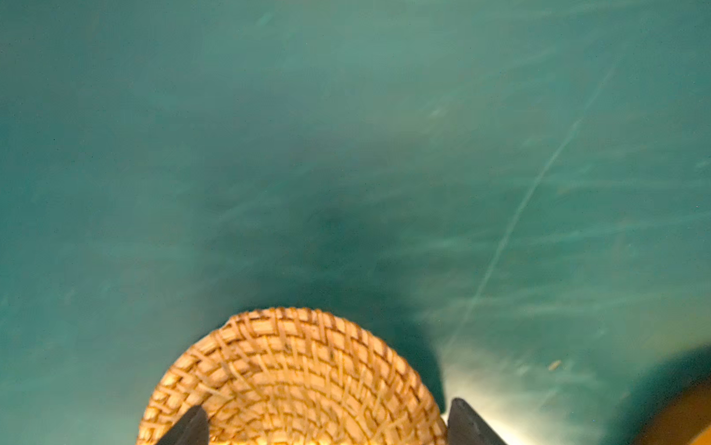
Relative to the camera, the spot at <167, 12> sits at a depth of 91 mm.
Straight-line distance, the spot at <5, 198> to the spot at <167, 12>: 79 mm.
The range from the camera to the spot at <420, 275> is 98 mm.
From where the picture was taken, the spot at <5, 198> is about 88 mm away.
